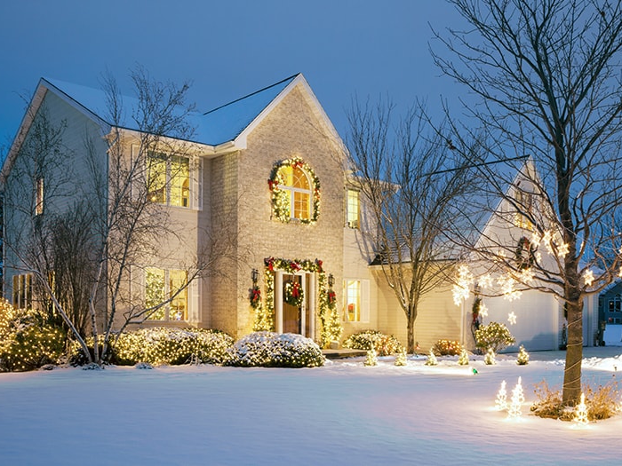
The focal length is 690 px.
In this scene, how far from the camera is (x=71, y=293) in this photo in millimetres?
17157

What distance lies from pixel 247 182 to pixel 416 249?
19.2 ft

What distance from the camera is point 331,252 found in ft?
70.9

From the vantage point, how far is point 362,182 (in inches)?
869

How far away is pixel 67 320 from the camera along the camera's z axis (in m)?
15.9

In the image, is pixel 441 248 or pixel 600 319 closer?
pixel 441 248

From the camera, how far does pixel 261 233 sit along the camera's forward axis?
19812 millimetres

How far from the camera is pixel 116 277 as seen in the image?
17583mm

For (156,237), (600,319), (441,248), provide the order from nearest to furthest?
(156,237) → (441,248) → (600,319)

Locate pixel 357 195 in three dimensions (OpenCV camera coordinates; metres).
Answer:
(1.58, -1.26, 23.17)

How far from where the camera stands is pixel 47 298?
1737 cm

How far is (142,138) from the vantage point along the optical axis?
16796 mm

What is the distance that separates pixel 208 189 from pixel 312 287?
4296 millimetres

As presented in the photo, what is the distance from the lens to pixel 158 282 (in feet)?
61.5

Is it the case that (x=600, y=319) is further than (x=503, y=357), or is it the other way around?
(x=600, y=319)

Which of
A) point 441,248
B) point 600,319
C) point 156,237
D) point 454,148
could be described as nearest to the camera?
point 454,148

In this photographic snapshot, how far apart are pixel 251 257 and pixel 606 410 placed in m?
11.8

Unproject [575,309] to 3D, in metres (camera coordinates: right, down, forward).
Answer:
(3.81, 1.10, 9.69)

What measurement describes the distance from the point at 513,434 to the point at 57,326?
11.9m

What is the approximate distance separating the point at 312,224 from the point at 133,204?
20.1 feet

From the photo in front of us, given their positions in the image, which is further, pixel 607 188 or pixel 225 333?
pixel 225 333

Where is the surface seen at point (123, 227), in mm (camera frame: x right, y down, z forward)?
(-4495, -128, 16778)

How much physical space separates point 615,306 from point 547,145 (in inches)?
2220
